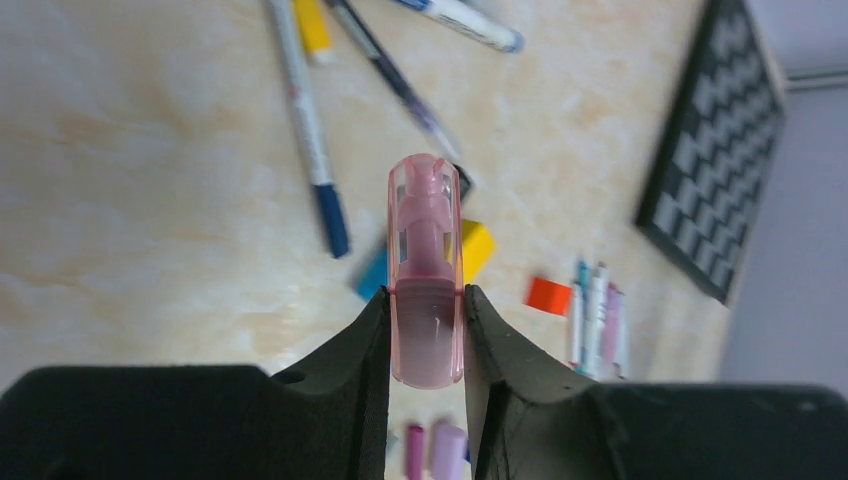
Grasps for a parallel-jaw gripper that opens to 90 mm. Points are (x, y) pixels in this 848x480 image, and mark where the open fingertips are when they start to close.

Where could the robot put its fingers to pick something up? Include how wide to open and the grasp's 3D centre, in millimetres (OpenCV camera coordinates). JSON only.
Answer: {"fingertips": [[534, 318], [545, 268]], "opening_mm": 44, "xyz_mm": [92, 46, 366]}

